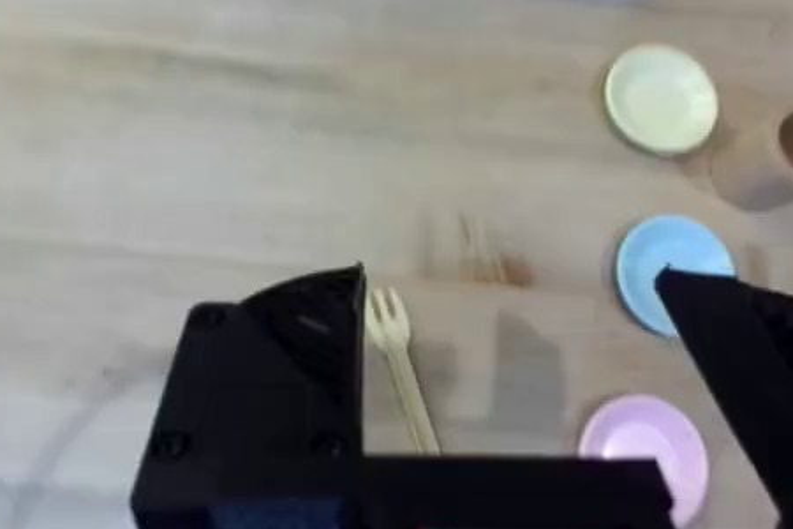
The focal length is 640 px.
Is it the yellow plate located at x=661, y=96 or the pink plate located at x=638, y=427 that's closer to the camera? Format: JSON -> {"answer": "pink plate"}
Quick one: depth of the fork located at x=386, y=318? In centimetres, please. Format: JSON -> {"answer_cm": 39.3}
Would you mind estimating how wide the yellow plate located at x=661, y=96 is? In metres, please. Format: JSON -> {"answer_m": 0.080}
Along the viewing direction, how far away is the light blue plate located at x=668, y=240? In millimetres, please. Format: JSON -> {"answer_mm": 421}
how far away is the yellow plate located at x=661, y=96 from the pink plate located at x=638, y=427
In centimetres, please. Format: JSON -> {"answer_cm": 22.7}
